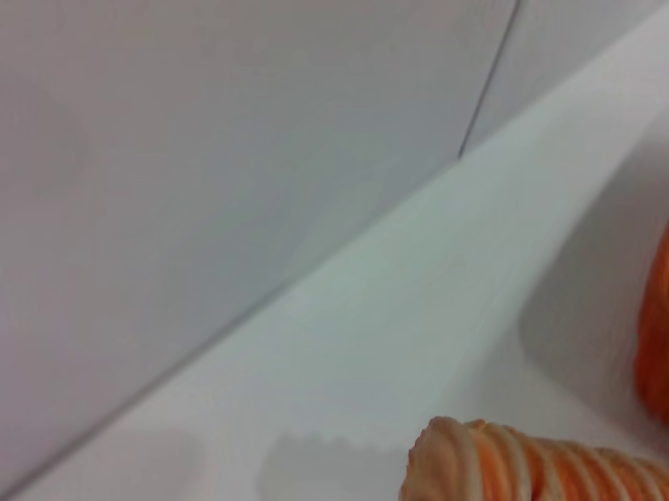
the basket at (656,343) compared to the spot at pixel (111,270), nearer ... The spot at pixel (111,270).
the spot at pixel (383,236) compared to the spot at pixel (316,201), nearer ... The spot at pixel (316,201).
the spot at pixel (415,387) compared to the spot at pixel (510,126), nearer ... The spot at pixel (415,387).
the spot at pixel (140,141) compared to the spot at pixel (444,130), nearer ... The spot at pixel (140,141).
